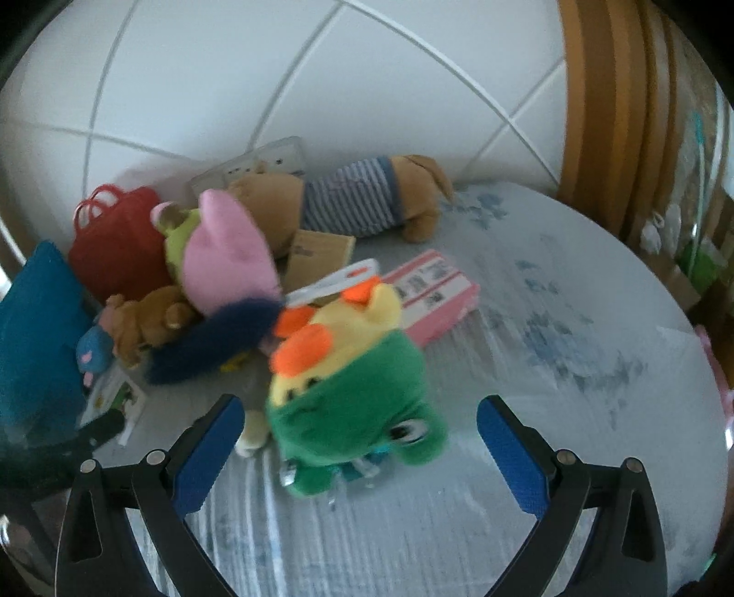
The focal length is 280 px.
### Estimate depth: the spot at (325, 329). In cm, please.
approximately 18.9 cm

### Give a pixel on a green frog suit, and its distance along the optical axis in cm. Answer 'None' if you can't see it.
(348, 391), 16.0 cm

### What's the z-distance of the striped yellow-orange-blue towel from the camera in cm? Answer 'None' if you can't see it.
None

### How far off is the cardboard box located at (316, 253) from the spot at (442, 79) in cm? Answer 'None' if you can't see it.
approximately 41.7 cm

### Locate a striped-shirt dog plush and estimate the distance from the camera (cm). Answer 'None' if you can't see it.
(358, 202), 38.6 cm

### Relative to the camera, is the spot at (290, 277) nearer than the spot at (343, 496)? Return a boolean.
false

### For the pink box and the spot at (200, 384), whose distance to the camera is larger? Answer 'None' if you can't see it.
the spot at (200, 384)

